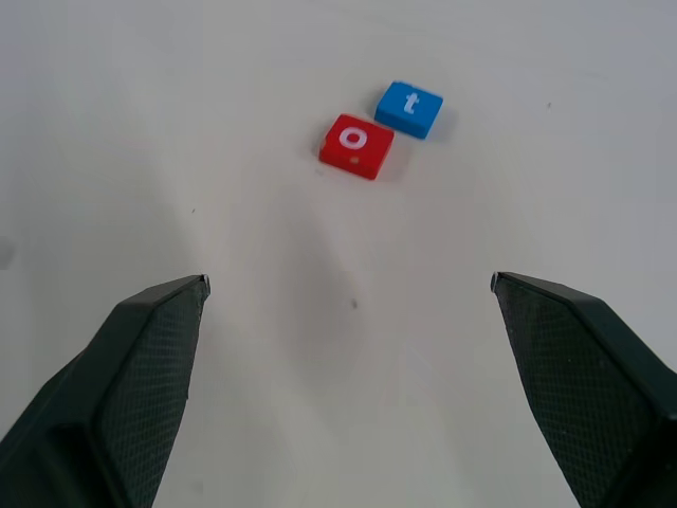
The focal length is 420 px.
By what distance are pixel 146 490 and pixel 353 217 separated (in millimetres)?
146

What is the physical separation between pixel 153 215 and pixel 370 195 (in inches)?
4.02

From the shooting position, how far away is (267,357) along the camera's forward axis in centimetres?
15.7

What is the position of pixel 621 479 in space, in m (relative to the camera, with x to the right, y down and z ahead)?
(0.043, 0.034, 0.061)

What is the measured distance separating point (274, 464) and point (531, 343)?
0.301 feet

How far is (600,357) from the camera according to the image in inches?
2.56

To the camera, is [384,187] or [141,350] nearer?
[141,350]

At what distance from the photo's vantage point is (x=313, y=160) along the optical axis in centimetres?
21.4

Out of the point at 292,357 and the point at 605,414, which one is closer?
the point at 605,414

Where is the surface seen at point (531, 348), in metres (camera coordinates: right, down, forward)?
(0.041, 0.020, 0.086)

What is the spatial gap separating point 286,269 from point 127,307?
107mm

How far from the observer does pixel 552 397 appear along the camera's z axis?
77 millimetres

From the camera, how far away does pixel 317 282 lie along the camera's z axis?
0.585 ft

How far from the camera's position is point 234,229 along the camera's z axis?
0.620 ft

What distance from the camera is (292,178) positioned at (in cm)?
20.7

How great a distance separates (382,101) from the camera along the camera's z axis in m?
0.232

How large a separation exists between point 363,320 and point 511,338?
81 millimetres

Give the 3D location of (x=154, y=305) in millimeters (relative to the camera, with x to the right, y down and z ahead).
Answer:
(-32, 9, 75)

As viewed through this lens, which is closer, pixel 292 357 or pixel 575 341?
pixel 575 341

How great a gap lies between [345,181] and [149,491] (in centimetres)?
16.3

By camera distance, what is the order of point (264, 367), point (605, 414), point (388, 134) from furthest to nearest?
1. point (388, 134)
2. point (264, 367)
3. point (605, 414)

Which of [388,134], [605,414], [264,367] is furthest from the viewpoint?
[388,134]

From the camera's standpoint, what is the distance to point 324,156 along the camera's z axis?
0.213m
